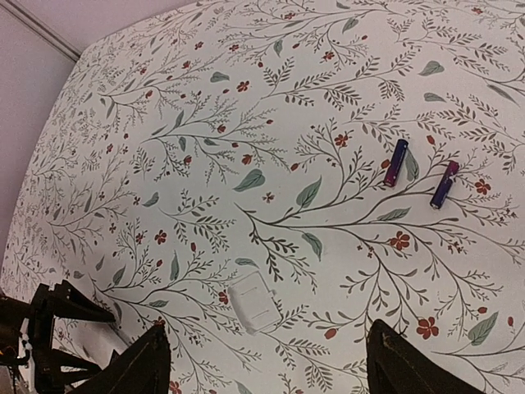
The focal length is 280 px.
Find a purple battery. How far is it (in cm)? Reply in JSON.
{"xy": [396, 162], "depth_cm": 21.8}
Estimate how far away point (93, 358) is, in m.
0.29
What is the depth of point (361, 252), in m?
0.22
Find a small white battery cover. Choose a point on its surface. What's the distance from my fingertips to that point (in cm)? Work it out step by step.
Where the fingertips would meet: pixel (267, 338), depth ≈ 9.3 cm
Small white battery cover: pixel (250, 295), depth ≈ 23.8 cm
Ahead = object depth - fingertip depth = 23.8 - 9.3 = 14.5 cm
Right of the fingertips ≈ -1.3 cm
Down from the fingertips ≈ 3.7 cm
Distance = √(ahead² + right² + down²) = √(14.5² + (-1.3)² + 3.7²) = 15.0 cm
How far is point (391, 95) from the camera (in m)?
0.25
